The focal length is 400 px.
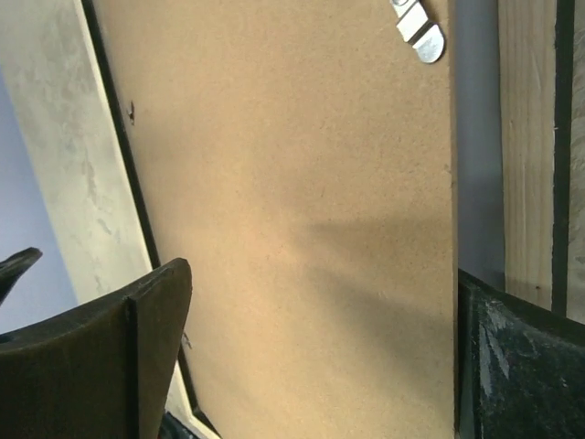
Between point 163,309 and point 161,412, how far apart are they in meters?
0.032

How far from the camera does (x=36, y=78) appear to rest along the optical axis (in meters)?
0.523

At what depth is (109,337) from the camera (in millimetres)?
91

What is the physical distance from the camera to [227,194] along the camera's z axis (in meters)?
0.238

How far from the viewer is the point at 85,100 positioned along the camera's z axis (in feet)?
1.387

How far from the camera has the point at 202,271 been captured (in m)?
0.302

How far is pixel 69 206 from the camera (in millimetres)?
587

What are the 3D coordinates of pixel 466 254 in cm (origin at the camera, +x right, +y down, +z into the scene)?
(6.7, 1.4, 14.9)

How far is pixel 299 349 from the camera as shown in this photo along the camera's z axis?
21.5 centimetres

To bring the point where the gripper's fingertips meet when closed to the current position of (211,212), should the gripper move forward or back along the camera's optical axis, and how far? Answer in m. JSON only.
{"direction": "forward", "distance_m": 0.113}

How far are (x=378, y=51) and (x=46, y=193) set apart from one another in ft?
2.292

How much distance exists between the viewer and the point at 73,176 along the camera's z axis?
0.530 meters

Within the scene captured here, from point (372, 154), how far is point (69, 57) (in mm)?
407

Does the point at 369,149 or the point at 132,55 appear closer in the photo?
the point at 369,149

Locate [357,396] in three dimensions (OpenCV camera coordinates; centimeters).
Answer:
(3.0, 8.2, 18.1)

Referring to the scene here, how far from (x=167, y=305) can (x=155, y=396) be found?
2.7 cm

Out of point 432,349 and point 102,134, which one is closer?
point 432,349

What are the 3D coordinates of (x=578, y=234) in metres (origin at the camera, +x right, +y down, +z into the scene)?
(0.097, 0.005, 0.129)

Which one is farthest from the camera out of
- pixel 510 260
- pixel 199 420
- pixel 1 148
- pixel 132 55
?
pixel 1 148

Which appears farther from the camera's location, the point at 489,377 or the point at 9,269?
the point at 9,269

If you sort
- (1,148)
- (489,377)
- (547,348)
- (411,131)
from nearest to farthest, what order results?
(547,348)
(489,377)
(411,131)
(1,148)

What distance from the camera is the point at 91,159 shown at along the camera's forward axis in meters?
0.460

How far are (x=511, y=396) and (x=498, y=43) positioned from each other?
0.368ft

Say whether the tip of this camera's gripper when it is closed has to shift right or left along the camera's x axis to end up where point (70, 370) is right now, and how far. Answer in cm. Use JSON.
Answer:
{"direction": "left", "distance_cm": 4.8}

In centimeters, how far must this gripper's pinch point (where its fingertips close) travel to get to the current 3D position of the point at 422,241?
4.4

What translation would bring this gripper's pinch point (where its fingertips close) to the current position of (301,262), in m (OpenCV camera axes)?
(-0.001, 0.003, 0.043)

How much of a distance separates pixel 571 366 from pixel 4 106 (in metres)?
0.842
